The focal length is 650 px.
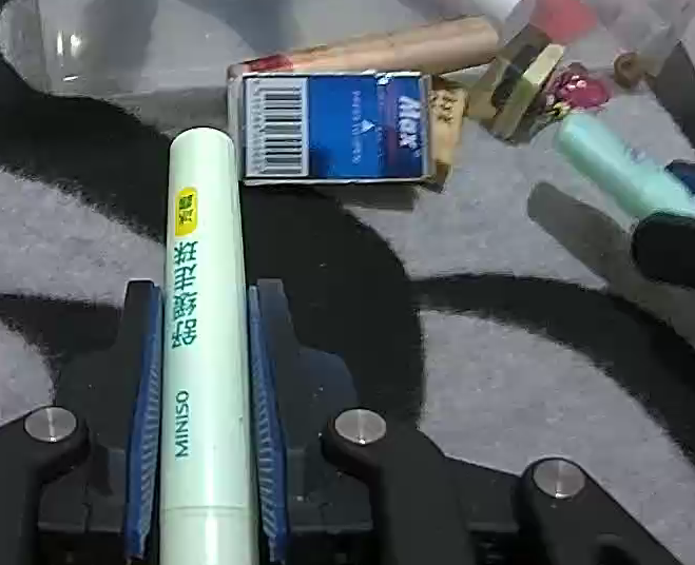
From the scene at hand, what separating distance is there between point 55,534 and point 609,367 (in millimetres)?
136

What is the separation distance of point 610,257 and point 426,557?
0.14 metres

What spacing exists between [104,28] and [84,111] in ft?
0.08

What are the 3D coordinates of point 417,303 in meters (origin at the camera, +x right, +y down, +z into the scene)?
(0.017, 0.005, 0.155)

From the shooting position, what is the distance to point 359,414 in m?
0.09

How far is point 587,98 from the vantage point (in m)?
0.22

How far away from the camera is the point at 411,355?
146 millimetres

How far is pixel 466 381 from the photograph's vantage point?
0.15 meters

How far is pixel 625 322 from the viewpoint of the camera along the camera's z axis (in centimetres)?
17.0

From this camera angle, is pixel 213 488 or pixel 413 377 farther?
pixel 413 377

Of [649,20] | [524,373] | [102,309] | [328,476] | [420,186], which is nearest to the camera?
[328,476]

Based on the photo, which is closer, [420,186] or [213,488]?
[213,488]

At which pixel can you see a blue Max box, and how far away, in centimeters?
(331, 128), 15.7 centimeters

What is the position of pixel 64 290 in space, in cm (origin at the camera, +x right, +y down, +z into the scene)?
(-6.0, 0.3, 12.9)

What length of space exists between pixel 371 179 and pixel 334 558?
0.10m

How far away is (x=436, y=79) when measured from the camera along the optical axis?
0.19 meters

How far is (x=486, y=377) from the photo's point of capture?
0.487 ft

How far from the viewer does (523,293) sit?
16.6 centimetres

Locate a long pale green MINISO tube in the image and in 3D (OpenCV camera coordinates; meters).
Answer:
(207,365), at (-0.023, 0.014, 0.107)
